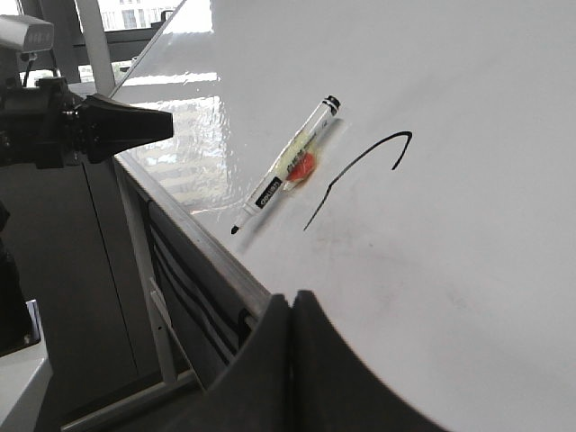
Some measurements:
sensor-to-point (535, 71) distance ... 27.3 cm
sensor-to-point (405, 175) distance ... 29.6 cm
sensor-to-point (541, 62) distance ... 27.4 cm
sensor-to-point (226, 386) distance ... 7.1 cm
sensor-to-point (175, 384) distance ... 119.1 cm
sensor-to-point (305, 39) distance ... 47.6 cm
